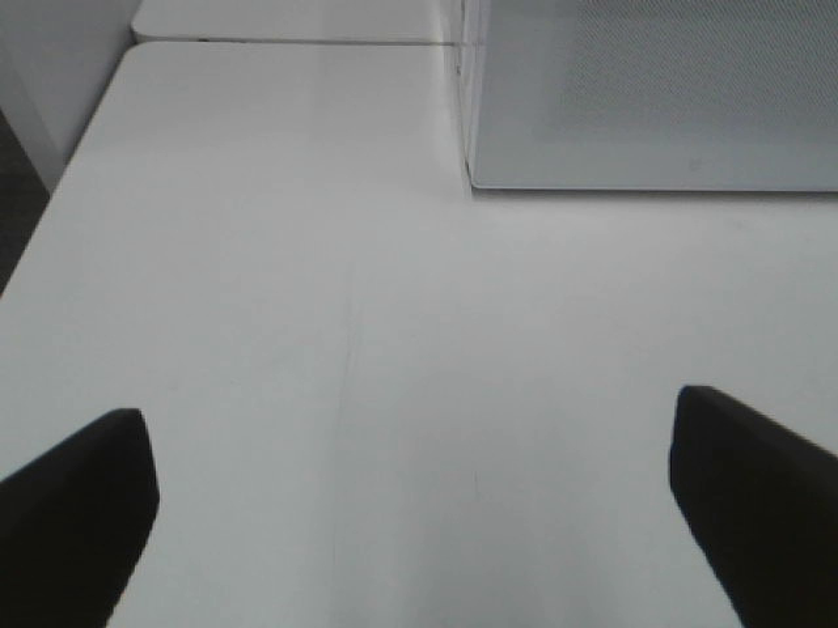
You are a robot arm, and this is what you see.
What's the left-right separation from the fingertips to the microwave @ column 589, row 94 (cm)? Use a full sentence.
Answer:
The side-to-side move that centers the gripper on the microwave @ column 589, row 94 is 13.5 cm right.
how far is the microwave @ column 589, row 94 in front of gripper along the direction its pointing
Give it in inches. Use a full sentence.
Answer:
For the fingertips to be even with the microwave @ column 589, row 94, the arm must advance 15.8 in.
